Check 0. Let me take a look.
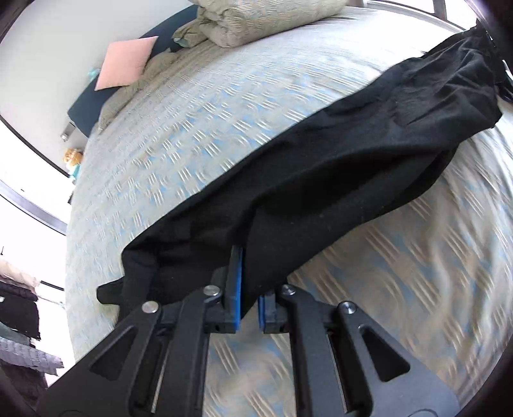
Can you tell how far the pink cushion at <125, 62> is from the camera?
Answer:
87.1 cm.
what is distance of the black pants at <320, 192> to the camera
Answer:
11.4 cm.
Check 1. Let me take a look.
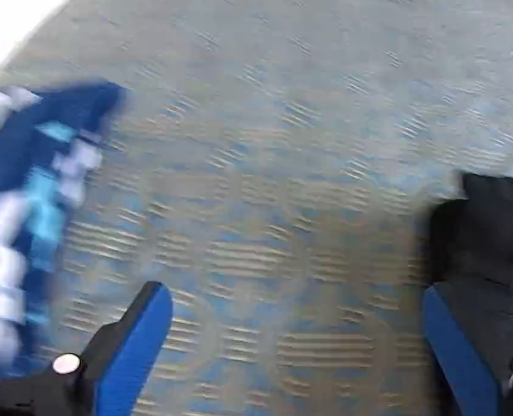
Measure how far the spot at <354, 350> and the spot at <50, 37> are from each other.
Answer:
56.8 cm.
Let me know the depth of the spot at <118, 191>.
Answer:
31.2 cm.
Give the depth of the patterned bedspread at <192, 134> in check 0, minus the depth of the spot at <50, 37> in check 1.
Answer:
-12.6 cm.
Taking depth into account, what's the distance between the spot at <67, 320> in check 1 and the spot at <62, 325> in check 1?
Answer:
0.6 cm.
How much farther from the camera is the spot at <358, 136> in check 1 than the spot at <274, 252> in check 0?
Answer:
23.6 cm.
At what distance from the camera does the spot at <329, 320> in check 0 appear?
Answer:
6.3 cm.
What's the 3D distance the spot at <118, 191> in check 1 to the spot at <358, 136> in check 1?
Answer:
23.0 cm.
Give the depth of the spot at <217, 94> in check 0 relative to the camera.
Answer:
38.3 cm.
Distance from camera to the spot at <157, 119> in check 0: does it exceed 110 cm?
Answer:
Nope.
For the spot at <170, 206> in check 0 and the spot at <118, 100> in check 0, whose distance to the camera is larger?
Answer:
The spot at <118, 100> in check 0.
